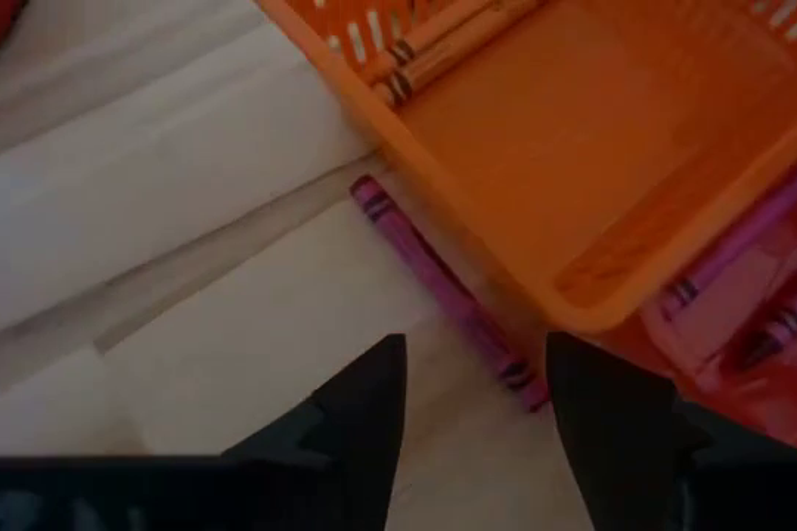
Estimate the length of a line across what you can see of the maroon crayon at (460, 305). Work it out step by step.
Actual size ≈ 8.3 cm
Edge pixels: (359, 180), (541, 406)
Size in the image = √((541 - 359)² + (406 - 180)²) = 290 px
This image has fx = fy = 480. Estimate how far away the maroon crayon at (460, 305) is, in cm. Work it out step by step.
Distance = focal length × actual size / size in the image = 480 × 8.3 / 290 = 13.7 cm
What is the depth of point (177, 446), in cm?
12.5
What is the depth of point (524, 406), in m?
0.131
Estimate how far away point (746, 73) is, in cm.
15.7
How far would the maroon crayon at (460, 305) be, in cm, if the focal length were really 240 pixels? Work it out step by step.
Distance = focal length × actual size / size in the image = 240 × 8.3 / 290 = 6.9 cm
